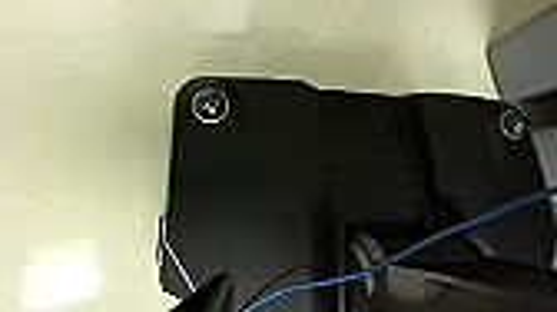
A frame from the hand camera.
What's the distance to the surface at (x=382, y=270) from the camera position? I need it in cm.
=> 32.8 centimeters
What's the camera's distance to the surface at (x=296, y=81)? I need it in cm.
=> 49.5 centimeters
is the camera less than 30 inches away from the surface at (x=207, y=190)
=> yes
